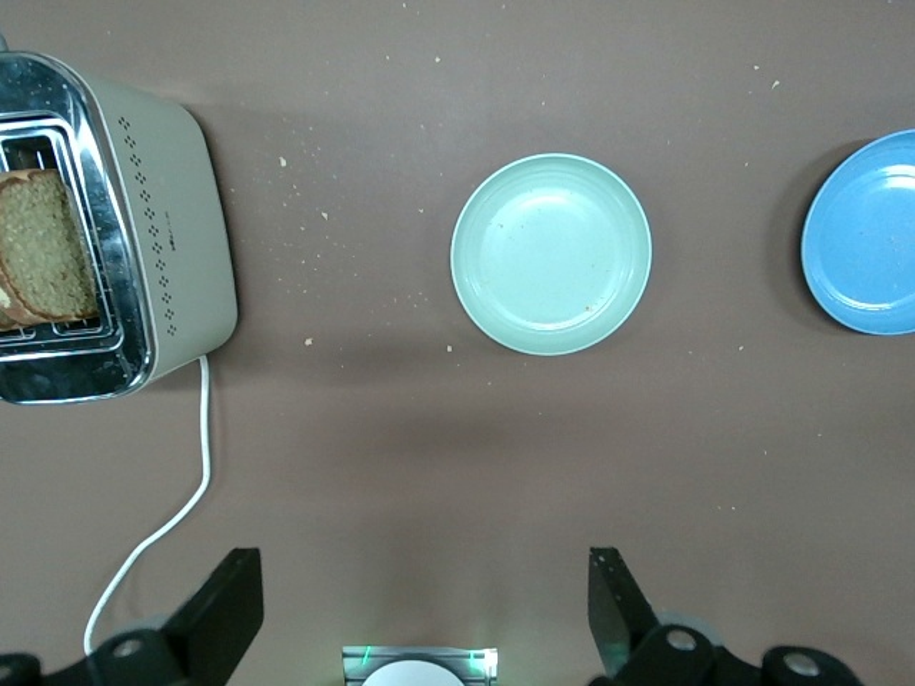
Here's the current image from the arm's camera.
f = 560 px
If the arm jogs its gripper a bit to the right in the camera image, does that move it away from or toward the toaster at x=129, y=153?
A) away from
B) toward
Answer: A
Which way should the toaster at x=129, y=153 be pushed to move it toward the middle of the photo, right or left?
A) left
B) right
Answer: B
